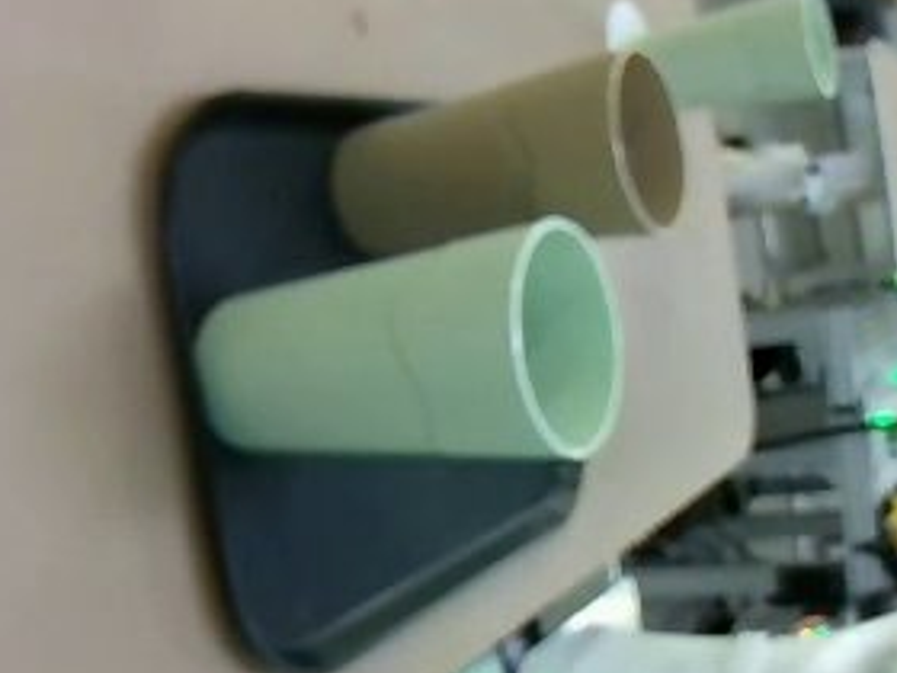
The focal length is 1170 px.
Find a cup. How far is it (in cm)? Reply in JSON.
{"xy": [472, 347], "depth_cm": 39.0}
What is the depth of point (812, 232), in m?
3.132
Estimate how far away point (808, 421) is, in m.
2.341
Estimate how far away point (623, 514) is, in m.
0.833
